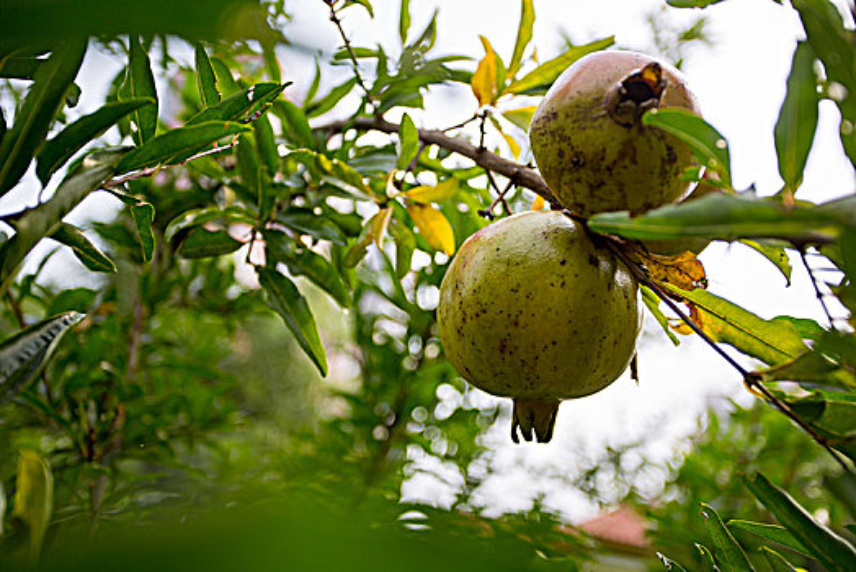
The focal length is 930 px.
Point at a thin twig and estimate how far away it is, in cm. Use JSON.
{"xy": [729, 358], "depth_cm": 34.1}
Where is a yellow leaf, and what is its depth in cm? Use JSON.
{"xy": [487, 75], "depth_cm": 47.3}
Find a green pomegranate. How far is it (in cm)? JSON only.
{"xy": [538, 316], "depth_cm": 36.3}
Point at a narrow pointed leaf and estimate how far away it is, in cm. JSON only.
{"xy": [722, 219], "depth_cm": 25.0}
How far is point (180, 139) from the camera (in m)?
0.35
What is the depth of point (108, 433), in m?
0.59
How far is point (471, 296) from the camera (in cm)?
37.9
